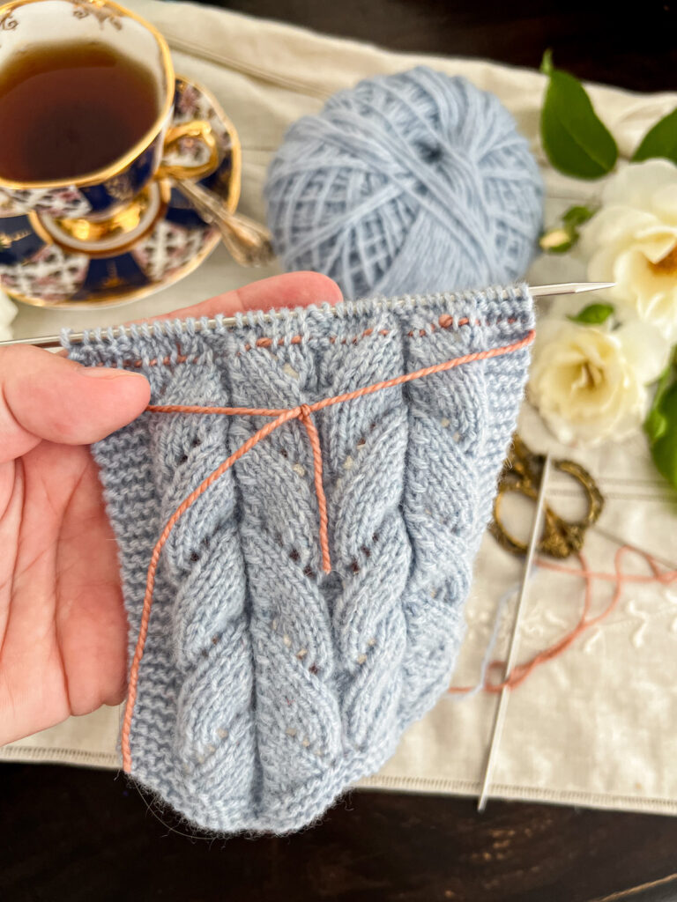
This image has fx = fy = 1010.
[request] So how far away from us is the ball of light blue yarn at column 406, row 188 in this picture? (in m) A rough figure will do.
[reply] It's 0.36 m away.
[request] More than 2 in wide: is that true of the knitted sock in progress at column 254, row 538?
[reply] Yes.
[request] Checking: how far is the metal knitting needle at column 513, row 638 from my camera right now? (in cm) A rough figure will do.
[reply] Maybe 37 cm.
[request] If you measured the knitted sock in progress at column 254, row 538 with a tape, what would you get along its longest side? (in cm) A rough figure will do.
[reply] It measures roughly 17 cm.
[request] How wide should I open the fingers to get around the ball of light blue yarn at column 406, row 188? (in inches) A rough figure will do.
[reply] It measures about 4 in.
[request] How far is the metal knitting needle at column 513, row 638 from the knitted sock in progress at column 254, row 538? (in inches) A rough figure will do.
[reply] Close to 5 in.
